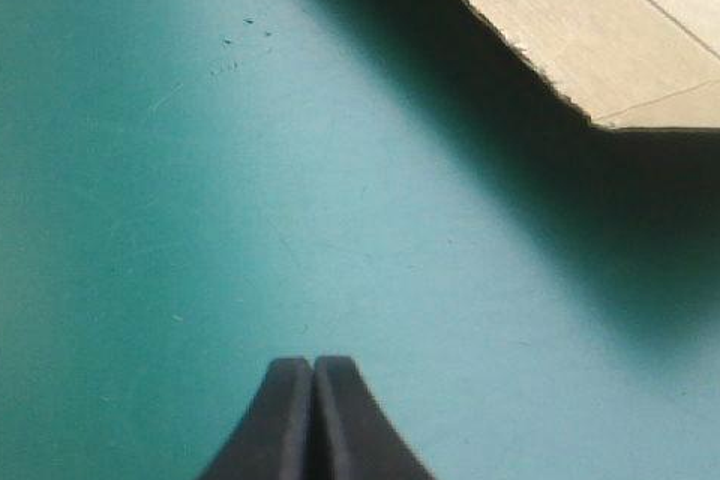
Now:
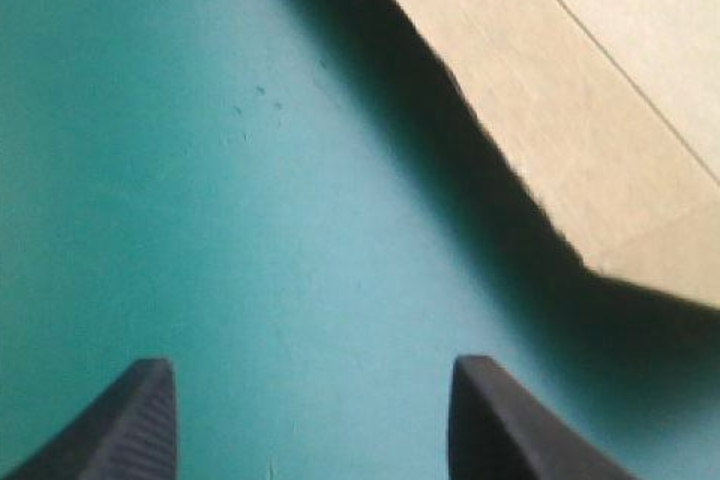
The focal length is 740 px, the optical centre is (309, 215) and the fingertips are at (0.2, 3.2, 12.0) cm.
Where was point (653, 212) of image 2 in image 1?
[660, 83]
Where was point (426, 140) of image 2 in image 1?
[419, 52]
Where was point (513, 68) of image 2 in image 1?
out of view
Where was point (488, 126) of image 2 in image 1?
[481, 9]
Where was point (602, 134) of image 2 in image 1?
[599, 18]
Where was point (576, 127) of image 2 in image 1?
[572, 11]
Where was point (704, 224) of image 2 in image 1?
[715, 90]
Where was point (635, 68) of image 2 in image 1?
out of view
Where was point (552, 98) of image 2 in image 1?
out of view
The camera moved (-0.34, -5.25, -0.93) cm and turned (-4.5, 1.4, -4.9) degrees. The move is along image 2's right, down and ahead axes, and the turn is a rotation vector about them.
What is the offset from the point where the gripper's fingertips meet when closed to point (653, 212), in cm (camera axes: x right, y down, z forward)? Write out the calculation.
In image 1: (660, 83)
Lens distortion: small
With the camera's turn undone = (660, 83) rotated by (4.5, -1.4, 4.9) degrees = (656, 54)
Parallax in y = 54 − 212 = -158 px
Pixels from centre = 54 − 215 = -161 px
Depth = (focal length × move down − pixels from centre × move ahead) ÷ parallax = (740 × (-5.25) − (-161) × (-0.93)) ÷ (-158) = (-3885 − 149.73) ÷ (-158) = -4034.73 ÷ (-158) = 25.5 cm
Right of the camera ≈ 11.7 cm
Down from the camera ≈ -0.1 cm
Offset = (right, down, depth) − fingertips = (11.7, -0.1, 25.5) − (0.2, 3.2, 12.0) = (11.5, -3.3, 13.5) cm
Between the fingers? no
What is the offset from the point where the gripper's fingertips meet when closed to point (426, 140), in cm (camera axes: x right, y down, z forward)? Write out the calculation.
In image 1: (419, 52)
Lens distortion: small
With the camera's turn undone = (419, 52) rotated by (4.5, -1.4, 4.9) degrees = (419, 0)
Parallax in y = 0 − 140 = -140 px
Pixels from centre = 0 − 215 = -215 px
Depth = (focal length × move down − pixels from centre × move ahead) ÷ parallax = (740 × (-5.25) − (-215) × (-0.93)) ÷ (-140) = (-3885 − 199.95) ÷ (-140) = -4084.95 ÷ (-140) = 29.2 cm
Right of the camera = (x − centre x) × depth ÷ focal length = (426 − 309) × 29.2 ÷ 740 = 4.6 cm
Down from the camera = (y − centre y) × depth ÷ focal length = (140 − 215) × 29.2 ÷ 740 = -3.0 cm
Offset = (right, down, depth) − fingertips = (4.6, -3.0, 29.2) − (0.2, 3.2, 12.0) = (4.4, -6.2, 17.2) cm
Between the fingers? no
